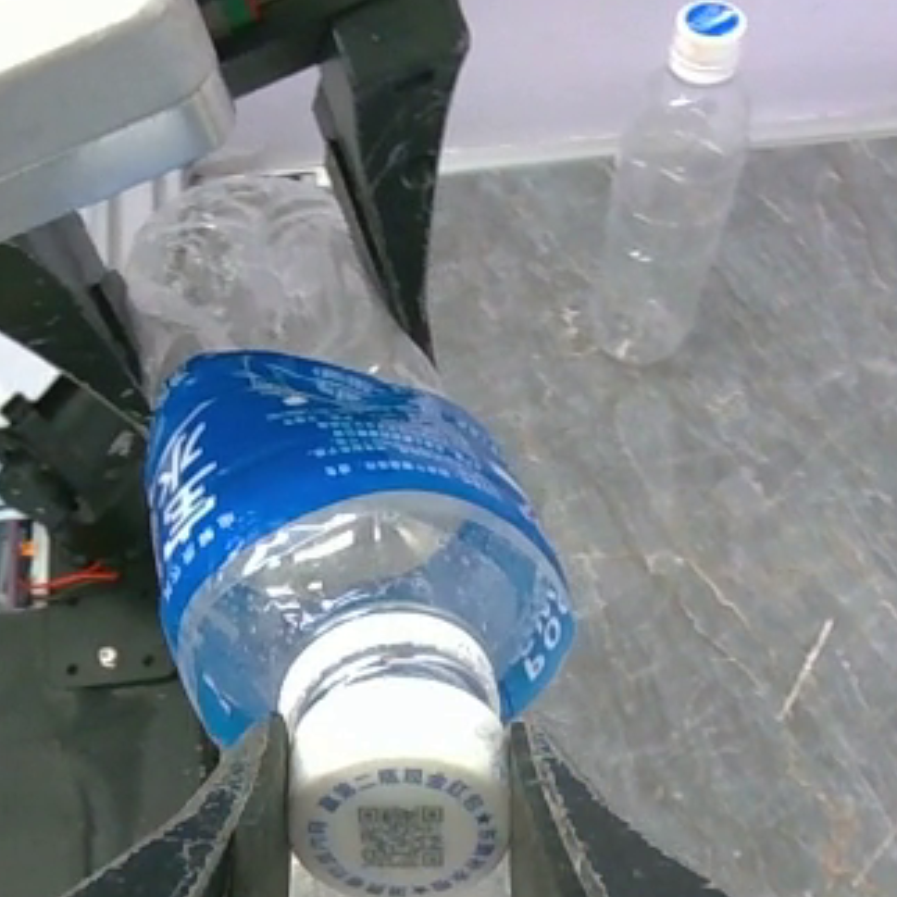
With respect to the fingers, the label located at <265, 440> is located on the left.
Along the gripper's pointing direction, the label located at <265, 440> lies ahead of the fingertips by 44 millimeters.
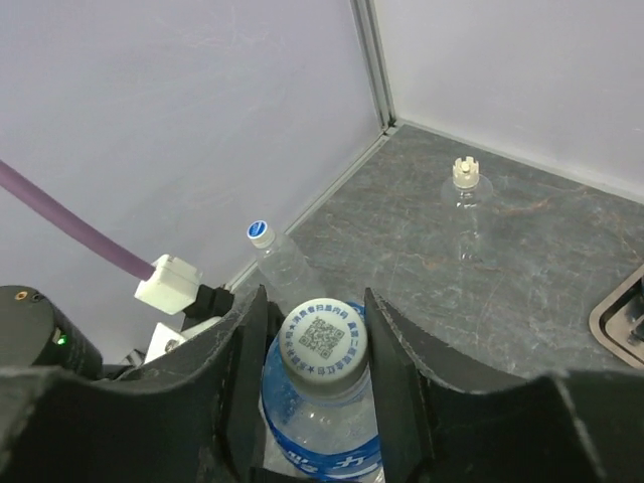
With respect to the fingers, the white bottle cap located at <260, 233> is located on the left.
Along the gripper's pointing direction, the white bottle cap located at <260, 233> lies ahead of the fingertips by 257 millimeters.
